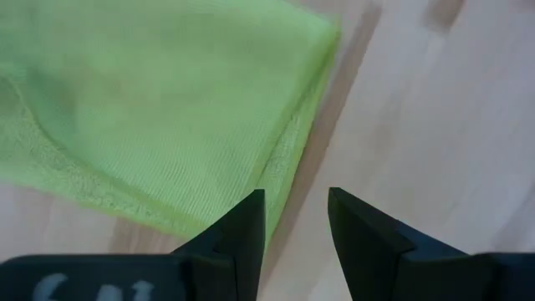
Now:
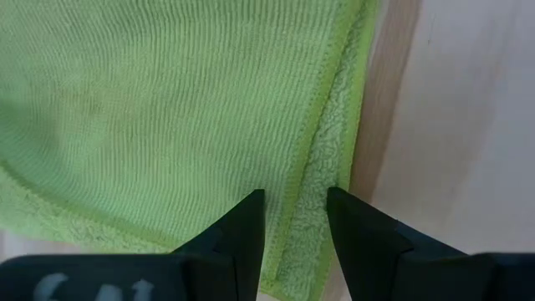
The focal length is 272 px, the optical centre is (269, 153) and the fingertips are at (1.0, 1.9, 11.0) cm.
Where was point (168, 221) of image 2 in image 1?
[157, 186]
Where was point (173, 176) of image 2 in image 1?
[168, 152]
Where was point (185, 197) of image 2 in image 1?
[175, 170]
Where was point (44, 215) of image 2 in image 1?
[48, 167]
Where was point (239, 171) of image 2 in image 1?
[220, 157]
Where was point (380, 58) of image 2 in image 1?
[329, 98]
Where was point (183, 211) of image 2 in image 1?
[171, 180]
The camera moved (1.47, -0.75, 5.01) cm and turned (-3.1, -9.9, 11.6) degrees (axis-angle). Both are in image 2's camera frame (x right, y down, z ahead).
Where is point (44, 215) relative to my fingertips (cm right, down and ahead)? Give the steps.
Same point in image 1: (48, 167)
Lens distortion: small
Without the rotation = (48, 167) rotated by (3.1, 9.9, -11.6) degrees = (122, 186)
Disparity in x = 122 - 44 = 78 px
Pixels from centre = 122 - 269 = -147 px
Depth = (focal length · move right - pixels from centre · move ahead) / disparity = (272 · 1.47 - (-147) · 5.01) / 78 = (399.84 - (-736.47)) / 78 = 1136.31 / 78 = 14.6 cm
Right of the camera ≈ -12.3 cm
Down from the camera ≈ 3.4 cm
From the fingertips = (right, down, depth) - fingertips = (-12.3, 3.4, 14.6) - (1.0, 1.9, 11.0) = (-13.3, 1.5, 3.6) cm
Between the fingers? no
